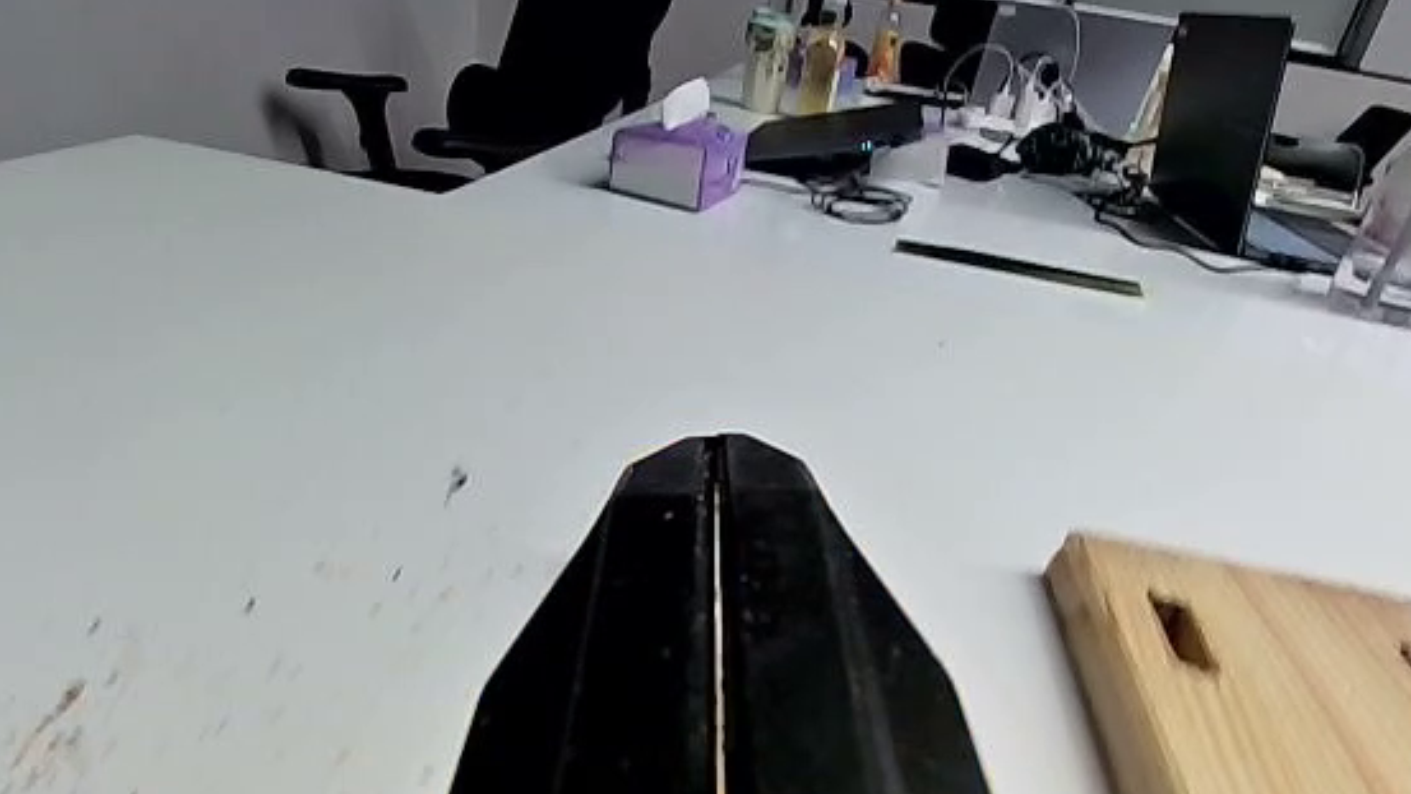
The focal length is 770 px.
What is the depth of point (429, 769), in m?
0.200
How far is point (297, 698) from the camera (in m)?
0.213
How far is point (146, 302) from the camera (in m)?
0.398
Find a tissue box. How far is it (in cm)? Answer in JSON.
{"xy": [687, 167], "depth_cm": 67.6}
